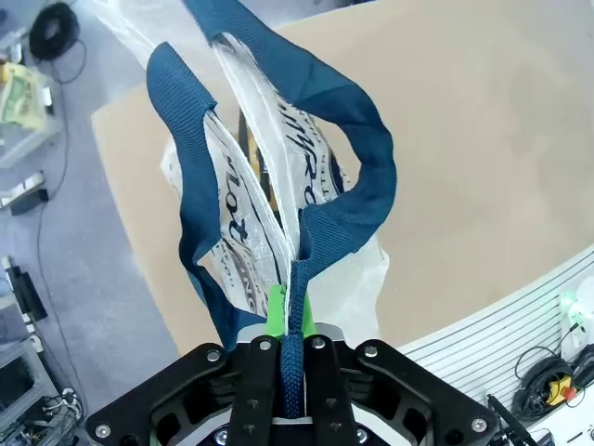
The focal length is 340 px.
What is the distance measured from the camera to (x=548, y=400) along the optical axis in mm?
699

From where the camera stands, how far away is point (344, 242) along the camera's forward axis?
14.6 centimetres

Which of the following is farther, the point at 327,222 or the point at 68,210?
the point at 68,210

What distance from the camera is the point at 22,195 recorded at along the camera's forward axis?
4.714 ft

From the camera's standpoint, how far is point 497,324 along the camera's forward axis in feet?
2.339

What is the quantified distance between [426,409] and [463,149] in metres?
0.537

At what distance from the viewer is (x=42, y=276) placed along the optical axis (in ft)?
5.041

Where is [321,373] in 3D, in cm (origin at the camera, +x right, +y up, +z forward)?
(0.7, -4.3, 9.4)

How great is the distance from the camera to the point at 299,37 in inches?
19.48

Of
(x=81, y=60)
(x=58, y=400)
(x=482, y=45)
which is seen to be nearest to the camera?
(x=482, y=45)

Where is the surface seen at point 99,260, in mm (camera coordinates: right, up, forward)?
(-1005, -167, 1511)

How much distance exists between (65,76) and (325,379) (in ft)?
6.404

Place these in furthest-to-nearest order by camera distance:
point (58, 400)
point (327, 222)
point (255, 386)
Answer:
point (58, 400)
point (327, 222)
point (255, 386)

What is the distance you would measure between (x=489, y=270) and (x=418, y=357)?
297mm

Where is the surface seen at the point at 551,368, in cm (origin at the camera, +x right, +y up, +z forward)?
(74.2, -40.9, 71.5)

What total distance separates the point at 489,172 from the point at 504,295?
243 mm

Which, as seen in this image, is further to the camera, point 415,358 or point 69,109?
point 69,109

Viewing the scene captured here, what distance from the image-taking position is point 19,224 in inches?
58.63

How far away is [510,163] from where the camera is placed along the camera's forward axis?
0.519m

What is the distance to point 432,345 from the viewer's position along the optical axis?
722 mm

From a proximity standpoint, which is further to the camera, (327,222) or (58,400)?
(58,400)

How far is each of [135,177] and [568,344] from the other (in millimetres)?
1159

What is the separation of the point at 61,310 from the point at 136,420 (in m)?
2.033
